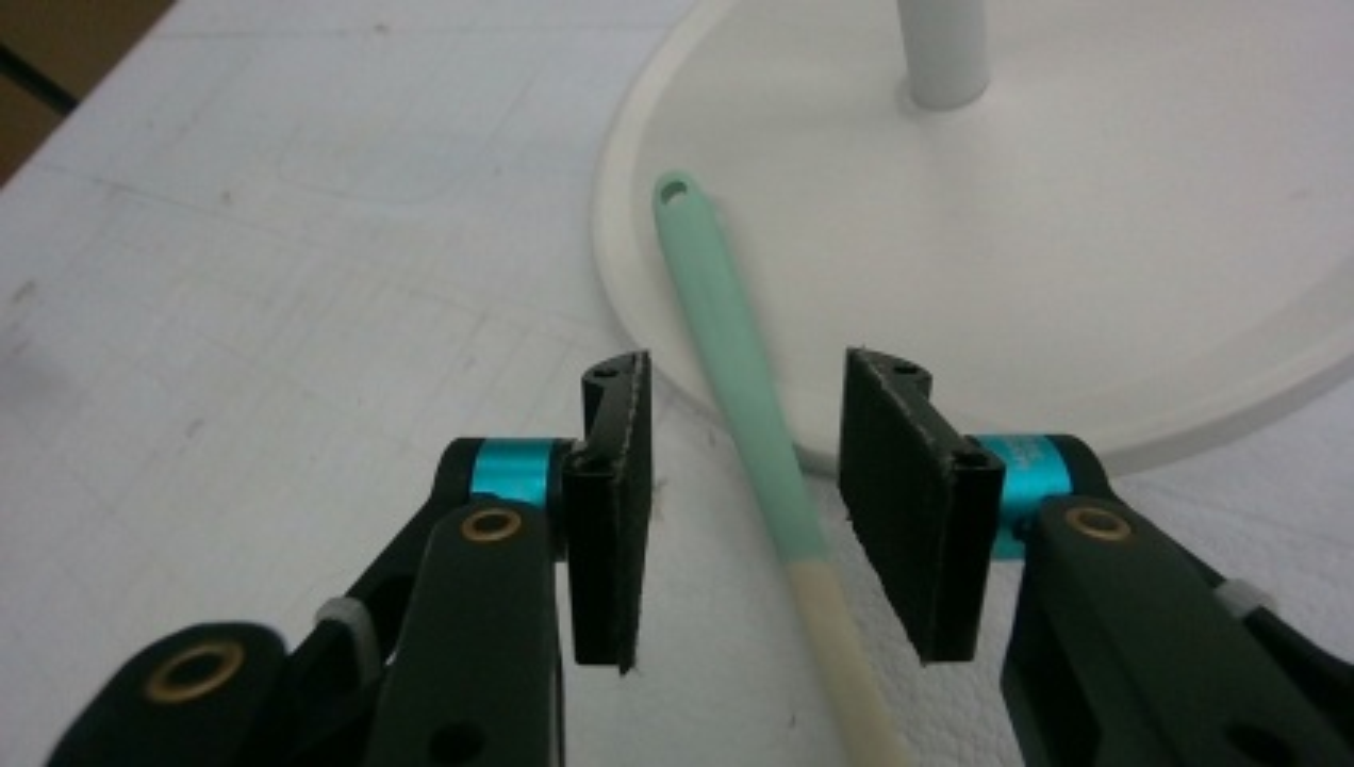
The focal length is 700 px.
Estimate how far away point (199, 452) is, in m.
0.25
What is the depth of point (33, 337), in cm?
35.9
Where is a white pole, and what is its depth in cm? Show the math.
Pixel: (956, 59)
Opposite edges: (908, 55), (985, 50)
Apparent size = √((985 − 908)² + (55 − 50)²) = 77 px
True size ≈ 1.7 cm
Depth = focal length × true size ÷ apparent size = 700 × 1.7 ÷ 77 = 15.5 cm
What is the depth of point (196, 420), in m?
0.26
